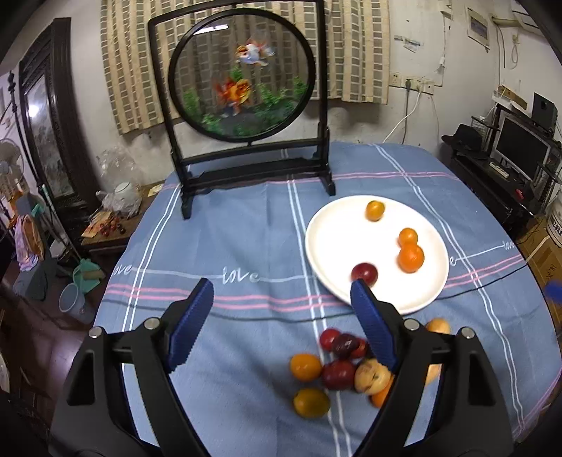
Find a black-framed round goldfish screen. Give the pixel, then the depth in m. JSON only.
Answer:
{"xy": [242, 75], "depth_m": 0.350}

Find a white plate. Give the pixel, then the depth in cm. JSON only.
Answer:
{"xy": [330, 246], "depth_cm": 35.6}

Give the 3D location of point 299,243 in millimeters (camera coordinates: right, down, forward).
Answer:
(32, 36, 376)

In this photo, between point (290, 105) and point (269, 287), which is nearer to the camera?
point (269, 287)

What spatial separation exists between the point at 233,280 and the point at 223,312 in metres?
0.056

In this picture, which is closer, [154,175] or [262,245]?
[262,245]

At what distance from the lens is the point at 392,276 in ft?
0.997

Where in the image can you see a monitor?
(519, 147)

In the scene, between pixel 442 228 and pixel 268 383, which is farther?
pixel 442 228

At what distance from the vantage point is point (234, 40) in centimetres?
29.5

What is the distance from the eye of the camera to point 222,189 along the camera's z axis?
521mm

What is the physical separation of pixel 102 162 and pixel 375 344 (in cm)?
158.6

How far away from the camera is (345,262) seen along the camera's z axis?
13.09 inches

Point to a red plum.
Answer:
(365,273)

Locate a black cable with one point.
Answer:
(491, 282)

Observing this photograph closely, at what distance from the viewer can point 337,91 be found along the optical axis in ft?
2.907

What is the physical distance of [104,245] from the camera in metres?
0.838

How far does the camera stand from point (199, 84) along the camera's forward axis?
13.55 inches

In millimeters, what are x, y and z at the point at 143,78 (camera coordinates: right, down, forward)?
(-671, -706, 718)

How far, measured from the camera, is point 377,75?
76.5 cm

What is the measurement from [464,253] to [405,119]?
39.80 inches

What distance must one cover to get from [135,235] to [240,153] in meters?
0.303
